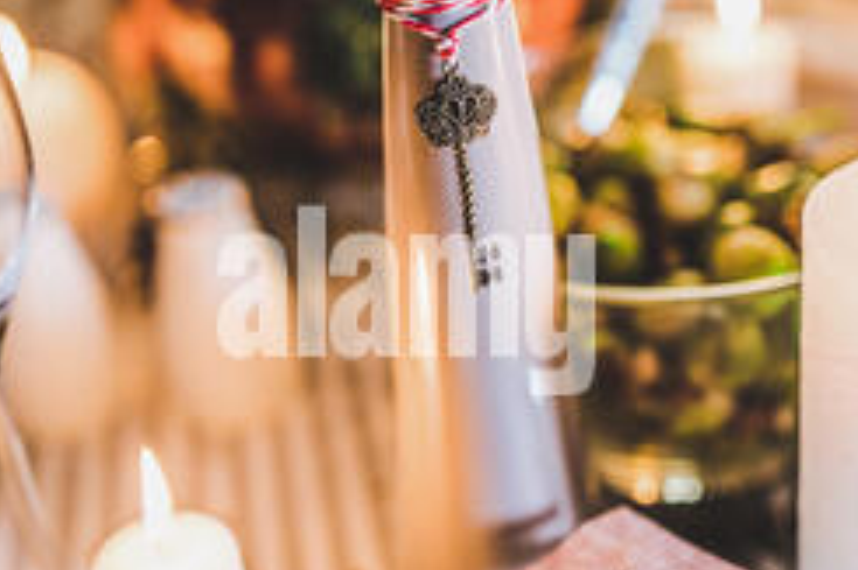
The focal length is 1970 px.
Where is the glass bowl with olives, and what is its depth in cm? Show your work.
Location: (691, 291)
Edges: (688, 501), (691, 124)
Size in the image = sqrt((691 - 688)**2 + (501 - 124)**2) = 377 px
Physical size ~ 11.5 cm
Depth = focal length * physical size / size in the image = 1970 * 11.5 / 377 = 60.1 cm
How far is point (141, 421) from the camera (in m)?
0.744
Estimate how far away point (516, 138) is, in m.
0.507
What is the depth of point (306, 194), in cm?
81.1
